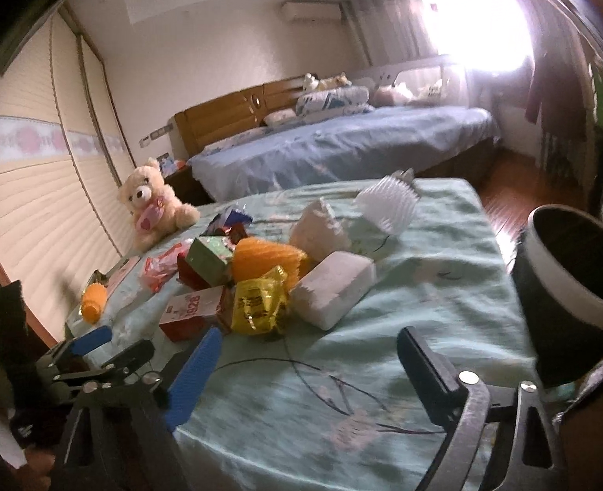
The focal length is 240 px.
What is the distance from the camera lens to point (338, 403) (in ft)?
0.480

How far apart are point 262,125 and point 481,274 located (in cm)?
270.6

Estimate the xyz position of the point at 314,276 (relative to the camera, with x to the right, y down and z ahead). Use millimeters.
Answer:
(12, 29, 229)

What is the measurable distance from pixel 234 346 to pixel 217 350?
0.415 feet

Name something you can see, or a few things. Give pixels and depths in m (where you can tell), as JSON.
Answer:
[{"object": "orange foam net", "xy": [267, 259]}, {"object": "yellow wrapper", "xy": [259, 301], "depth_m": 0.202}, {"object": "white foam net", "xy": [388, 203]}, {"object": "blue bed", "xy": [342, 147], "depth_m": 0.714}, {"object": "white foam block", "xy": [334, 289], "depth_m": 0.206}]

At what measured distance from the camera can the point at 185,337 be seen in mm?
238

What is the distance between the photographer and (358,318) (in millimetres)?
207

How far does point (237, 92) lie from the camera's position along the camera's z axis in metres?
2.234

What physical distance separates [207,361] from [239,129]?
268.4cm

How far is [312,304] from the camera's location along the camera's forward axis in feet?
0.654

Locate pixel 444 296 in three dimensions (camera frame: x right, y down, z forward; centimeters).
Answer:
(13.5, 4.7, 19.6)

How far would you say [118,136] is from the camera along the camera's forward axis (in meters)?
1.687

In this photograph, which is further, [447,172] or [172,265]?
[447,172]

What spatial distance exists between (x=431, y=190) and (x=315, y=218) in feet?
0.775

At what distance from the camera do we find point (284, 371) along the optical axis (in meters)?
0.181

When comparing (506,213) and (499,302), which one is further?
(506,213)

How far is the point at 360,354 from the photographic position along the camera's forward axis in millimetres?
175

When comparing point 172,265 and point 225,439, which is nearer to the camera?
point 225,439
